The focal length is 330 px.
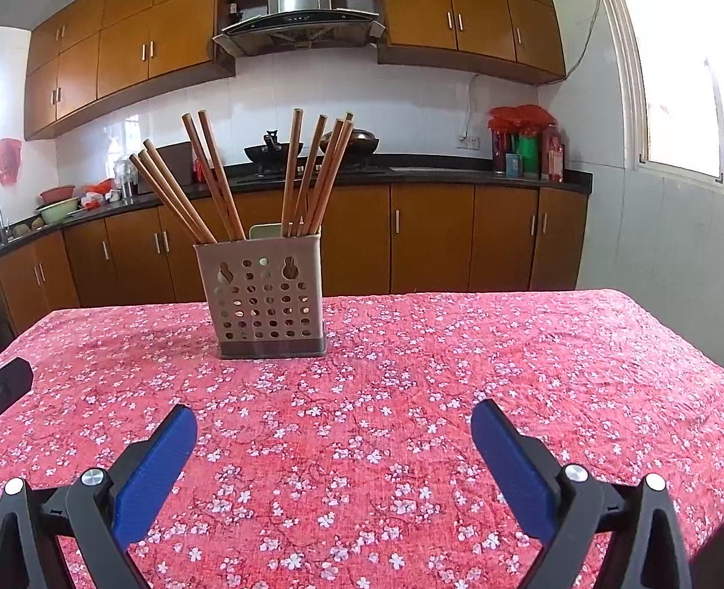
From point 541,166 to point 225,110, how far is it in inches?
77.88

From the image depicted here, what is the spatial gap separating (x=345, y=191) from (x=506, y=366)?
124.4 cm

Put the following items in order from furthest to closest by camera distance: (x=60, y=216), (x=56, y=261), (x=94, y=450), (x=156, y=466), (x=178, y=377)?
(x=60, y=216) > (x=56, y=261) > (x=178, y=377) > (x=94, y=450) > (x=156, y=466)

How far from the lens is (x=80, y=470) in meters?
0.179

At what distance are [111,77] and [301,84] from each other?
3.946 feet

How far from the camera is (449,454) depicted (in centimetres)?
23.7

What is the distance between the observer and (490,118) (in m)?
1.856

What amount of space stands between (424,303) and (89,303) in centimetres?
204.4

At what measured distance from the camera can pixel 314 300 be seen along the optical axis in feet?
1.144

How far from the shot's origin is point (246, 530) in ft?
0.559

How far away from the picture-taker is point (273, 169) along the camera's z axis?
5.257 feet

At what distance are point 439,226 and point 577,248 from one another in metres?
0.898

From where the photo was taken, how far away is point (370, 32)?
4.634ft

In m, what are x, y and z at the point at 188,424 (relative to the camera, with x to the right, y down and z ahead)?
(-0.060, 0.045, 0.098)

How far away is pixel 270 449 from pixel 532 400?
251 mm

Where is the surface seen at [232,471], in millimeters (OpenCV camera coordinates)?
(-99, 138, 216)

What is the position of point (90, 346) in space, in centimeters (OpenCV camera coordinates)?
(-40.0, 7.3, 36.4)

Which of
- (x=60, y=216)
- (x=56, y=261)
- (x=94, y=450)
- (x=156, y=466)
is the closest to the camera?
(x=156, y=466)

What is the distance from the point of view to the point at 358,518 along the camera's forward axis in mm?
187

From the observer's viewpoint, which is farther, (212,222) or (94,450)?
(212,222)

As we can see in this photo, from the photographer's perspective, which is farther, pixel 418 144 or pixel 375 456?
pixel 418 144

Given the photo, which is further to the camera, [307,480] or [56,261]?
[56,261]

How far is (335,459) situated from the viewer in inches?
9.30
